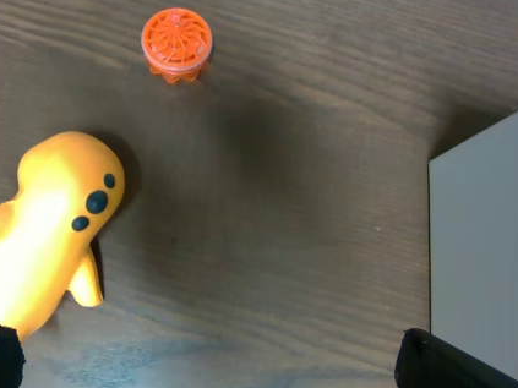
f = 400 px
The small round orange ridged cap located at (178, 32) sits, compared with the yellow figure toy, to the right in the photo.
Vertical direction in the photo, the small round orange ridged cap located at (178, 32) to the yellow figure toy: down.
